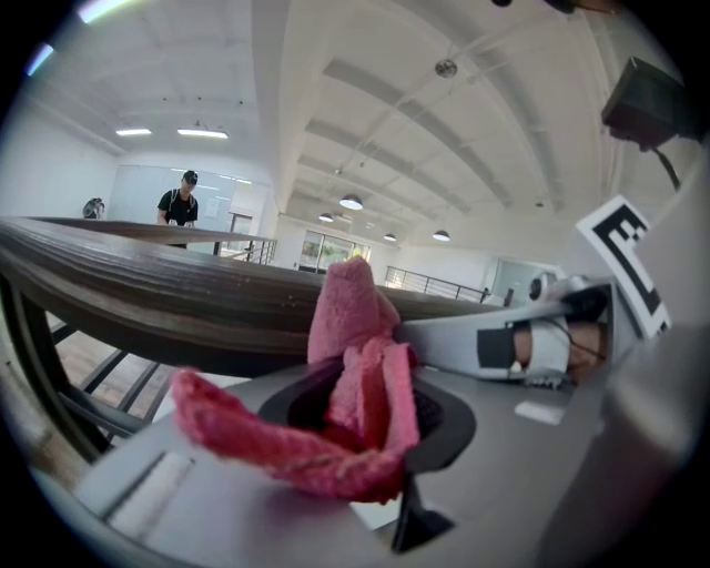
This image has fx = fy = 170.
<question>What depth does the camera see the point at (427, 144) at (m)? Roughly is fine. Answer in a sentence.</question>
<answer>The camera is 2.7 m from the point at (427, 144).</answer>
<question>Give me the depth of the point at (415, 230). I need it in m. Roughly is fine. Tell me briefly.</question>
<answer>7.0 m.</answer>
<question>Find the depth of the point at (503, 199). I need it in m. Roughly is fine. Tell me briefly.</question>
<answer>Estimated at 3.3 m.</answer>
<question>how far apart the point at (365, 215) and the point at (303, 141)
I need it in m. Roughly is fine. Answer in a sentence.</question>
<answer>It's about 3.9 m.</answer>
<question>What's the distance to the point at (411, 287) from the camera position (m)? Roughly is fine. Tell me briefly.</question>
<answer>6.9 m, roughly.</answer>
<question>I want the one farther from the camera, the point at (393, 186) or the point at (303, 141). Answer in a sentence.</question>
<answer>I think the point at (393, 186).</answer>
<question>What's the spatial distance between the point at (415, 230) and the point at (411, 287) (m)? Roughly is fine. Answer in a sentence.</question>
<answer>They're about 2.6 m apart.</answer>
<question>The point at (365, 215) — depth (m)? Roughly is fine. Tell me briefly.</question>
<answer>Maybe 6.7 m.</answer>
